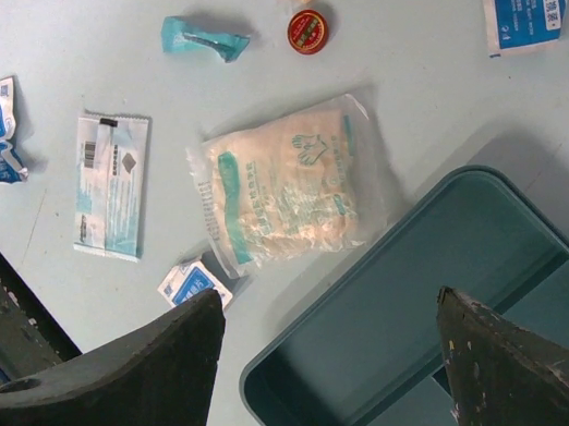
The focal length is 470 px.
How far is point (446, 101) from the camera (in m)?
0.28
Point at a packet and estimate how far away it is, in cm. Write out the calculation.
Pixel: (110, 136)
Edges: (102, 255), (113, 116)
Apparent span = sqrt((113 - 102)^2 + (255 - 116)^2) = 139 px
Physical span ≈ 10.4 cm
Distance from the camera = focal length * physical span / apparent span = 470 * 10.4 / 139 = 35.2 cm
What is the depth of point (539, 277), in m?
0.27
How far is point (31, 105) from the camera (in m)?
0.36
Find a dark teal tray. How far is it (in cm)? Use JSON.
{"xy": [344, 387], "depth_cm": 31.5}
